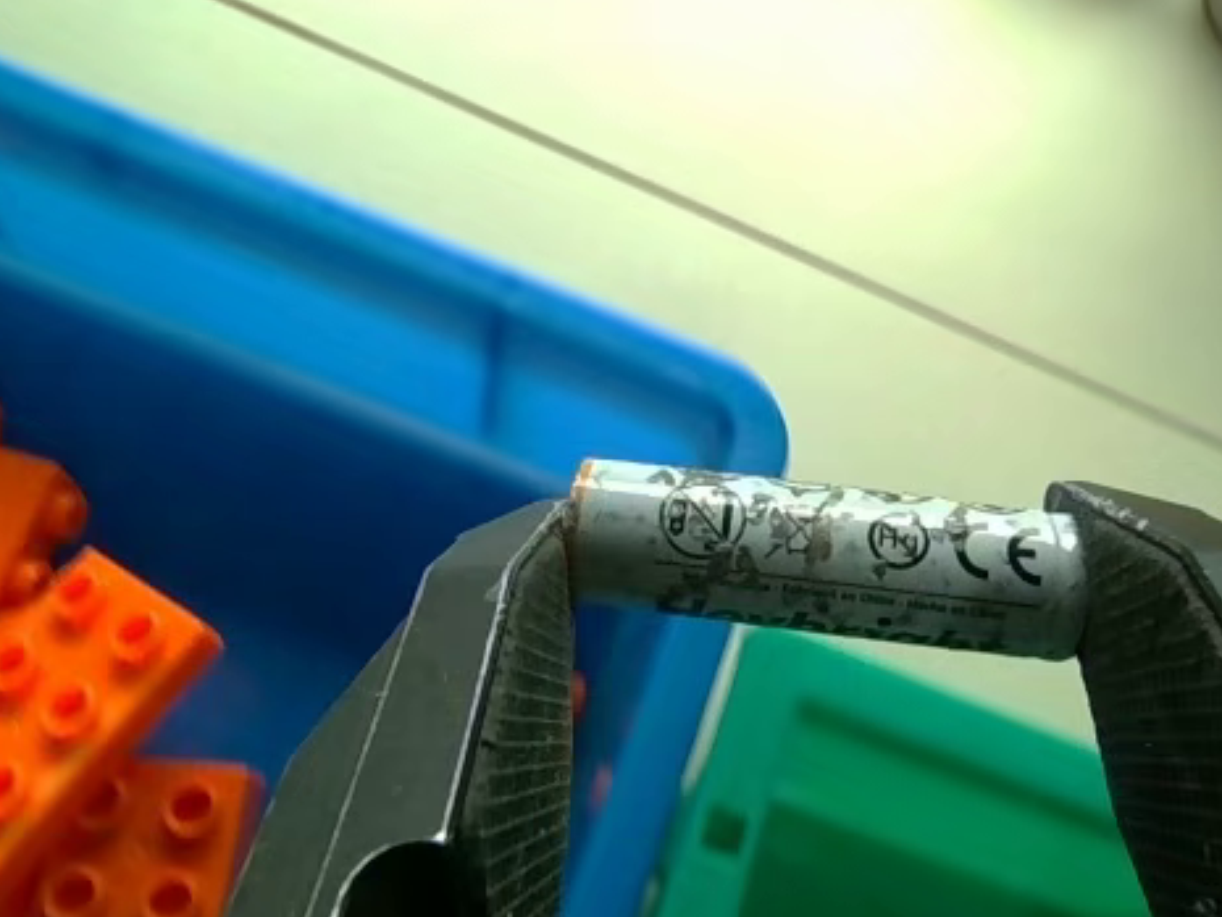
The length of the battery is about 5 centimeters.
